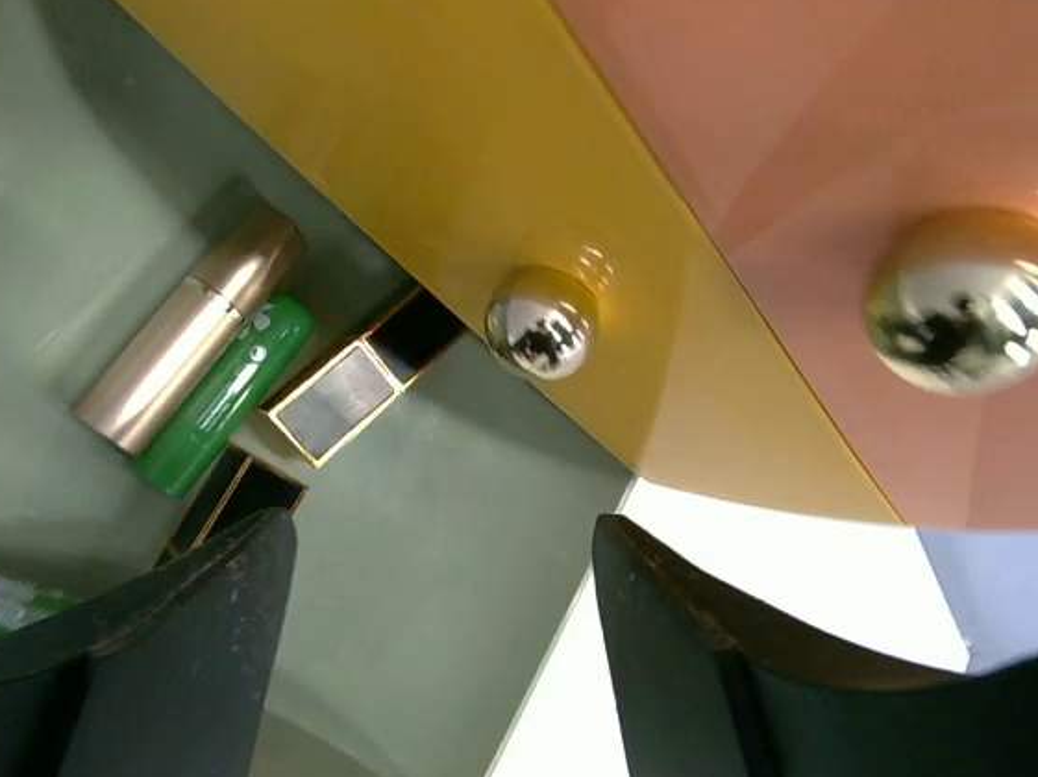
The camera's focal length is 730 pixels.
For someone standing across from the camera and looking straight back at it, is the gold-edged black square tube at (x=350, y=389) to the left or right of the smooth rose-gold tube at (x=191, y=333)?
Left

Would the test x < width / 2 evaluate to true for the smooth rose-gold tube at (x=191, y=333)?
Yes

